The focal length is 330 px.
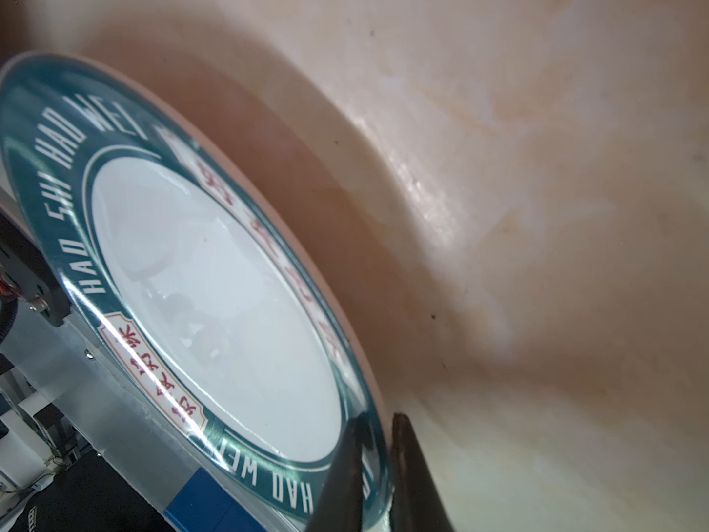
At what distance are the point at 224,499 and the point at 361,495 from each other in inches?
9.80

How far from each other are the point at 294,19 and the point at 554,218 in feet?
0.20

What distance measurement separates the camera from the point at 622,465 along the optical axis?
8.0 centimetres

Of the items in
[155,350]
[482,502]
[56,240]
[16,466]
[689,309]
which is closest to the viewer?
[689,309]

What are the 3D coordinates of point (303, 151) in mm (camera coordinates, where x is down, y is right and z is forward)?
(-25, -12, 76)

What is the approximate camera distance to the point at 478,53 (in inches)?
2.03

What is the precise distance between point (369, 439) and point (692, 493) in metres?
0.08

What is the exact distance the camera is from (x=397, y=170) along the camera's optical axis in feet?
0.22

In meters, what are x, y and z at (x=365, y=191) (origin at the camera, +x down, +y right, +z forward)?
(-0.016, 0.003, 0.074)

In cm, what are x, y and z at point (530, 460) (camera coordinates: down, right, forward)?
(5.3, 5.1, 9.5)

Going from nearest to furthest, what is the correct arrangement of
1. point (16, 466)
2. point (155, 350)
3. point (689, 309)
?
point (689, 309) < point (155, 350) < point (16, 466)

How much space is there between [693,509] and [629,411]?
3.1 cm

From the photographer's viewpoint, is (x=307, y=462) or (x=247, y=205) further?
(x=307, y=462)

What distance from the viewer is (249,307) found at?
0.362ft

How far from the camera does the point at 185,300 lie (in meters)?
0.13

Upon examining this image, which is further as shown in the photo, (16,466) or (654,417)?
(16,466)

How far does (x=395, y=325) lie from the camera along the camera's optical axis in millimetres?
94

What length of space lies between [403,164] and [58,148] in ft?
0.36

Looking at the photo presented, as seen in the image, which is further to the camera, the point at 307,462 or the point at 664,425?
the point at 307,462

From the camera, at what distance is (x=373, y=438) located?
0.09m

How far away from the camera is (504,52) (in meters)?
0.05

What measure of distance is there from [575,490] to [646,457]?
0.02 meters

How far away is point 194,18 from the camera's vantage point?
7.3 centimetres
